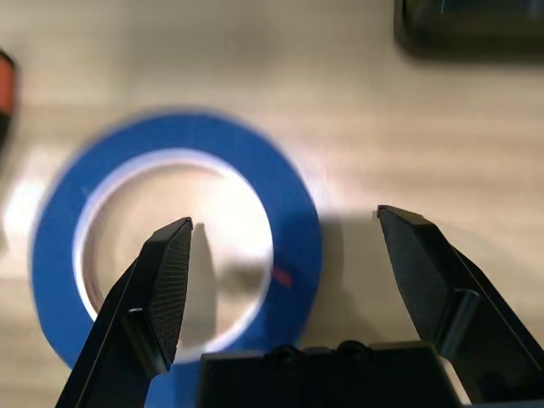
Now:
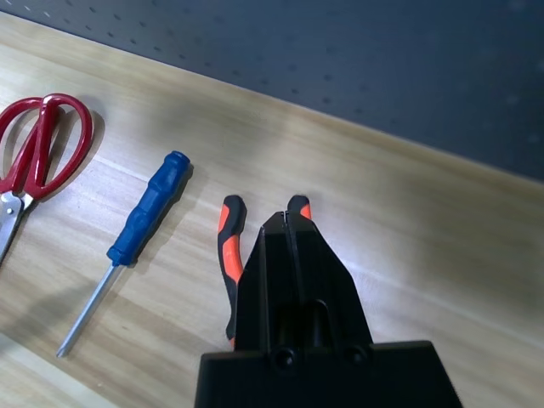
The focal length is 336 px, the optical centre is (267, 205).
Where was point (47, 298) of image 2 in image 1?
out of view
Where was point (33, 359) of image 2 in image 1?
out of view
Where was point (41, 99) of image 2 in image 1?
out of view
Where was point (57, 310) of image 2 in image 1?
out of view
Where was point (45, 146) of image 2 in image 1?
out of view
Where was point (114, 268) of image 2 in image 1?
out of view
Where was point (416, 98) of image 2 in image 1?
out of view
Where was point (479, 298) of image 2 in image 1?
[212, 80]
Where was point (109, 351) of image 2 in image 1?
out of view
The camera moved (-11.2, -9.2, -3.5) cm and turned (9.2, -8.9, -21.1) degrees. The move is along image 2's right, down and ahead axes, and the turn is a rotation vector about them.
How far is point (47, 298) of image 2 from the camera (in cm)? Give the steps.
Same point in image 1: out of view, so can't triangulate
Depth by eye ≈ 23.1 cm
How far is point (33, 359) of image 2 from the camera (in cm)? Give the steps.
Same point in image 1: out of view, so can't triangulate
Depth by eye ≈ 22.1 cm
